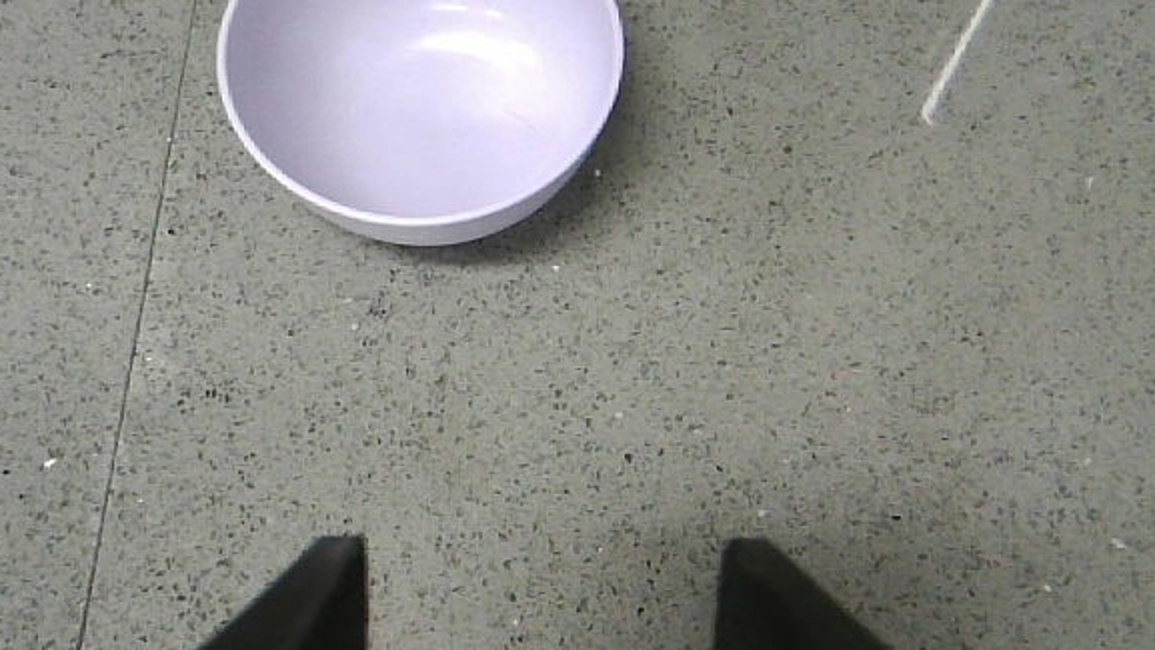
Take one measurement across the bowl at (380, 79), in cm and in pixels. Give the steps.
Physical size: about 12.9 cm
Edge pixels: (219, 79), (619, 79)
Size in the image = 619 - 219 = 400 px
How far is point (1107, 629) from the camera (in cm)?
32.3
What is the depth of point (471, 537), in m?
0.330
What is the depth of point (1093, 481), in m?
0.340
